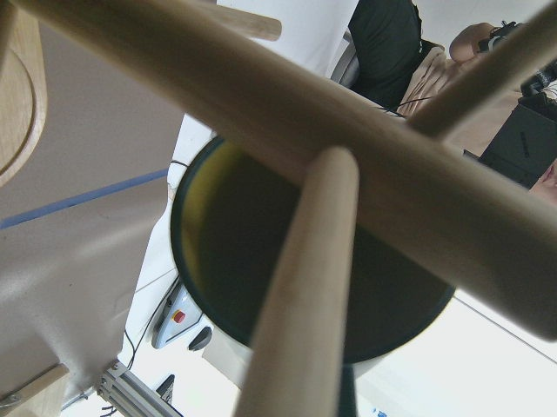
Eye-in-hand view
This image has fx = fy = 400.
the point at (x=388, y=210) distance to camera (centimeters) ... 8.2
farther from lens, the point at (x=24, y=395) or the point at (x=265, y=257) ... point at (x=24, y=395)
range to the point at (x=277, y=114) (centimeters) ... 8.7
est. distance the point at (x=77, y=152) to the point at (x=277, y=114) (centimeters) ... 31.3
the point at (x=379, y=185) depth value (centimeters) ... 8.1
